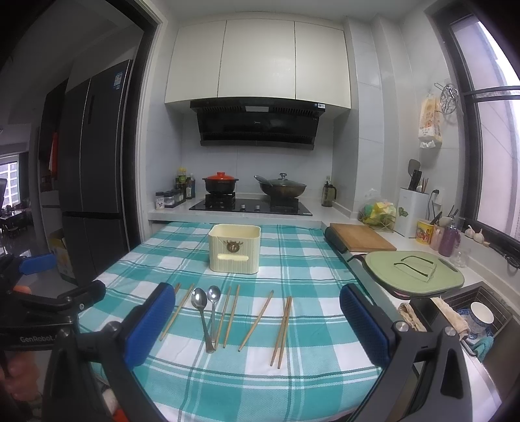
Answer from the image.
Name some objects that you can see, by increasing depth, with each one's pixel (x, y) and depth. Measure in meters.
1. metal spoon: [199, 297]; 0.466 m
2. metal spoon: [214, 294]; 0.490 m
3. cream utensil box: [234, 248]; 0.603 m
4. wooden cutting board: [356, 238]; 0.752 m
5. cream utensil box: [411, 207]; 0.787 m
6. black pot with red lid: [220, 183]; 1.278 m
7. black range hood: [227, 121]; 1.296 m

